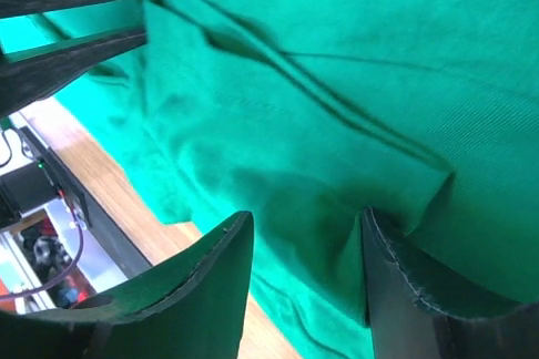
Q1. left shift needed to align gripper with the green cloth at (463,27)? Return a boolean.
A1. False

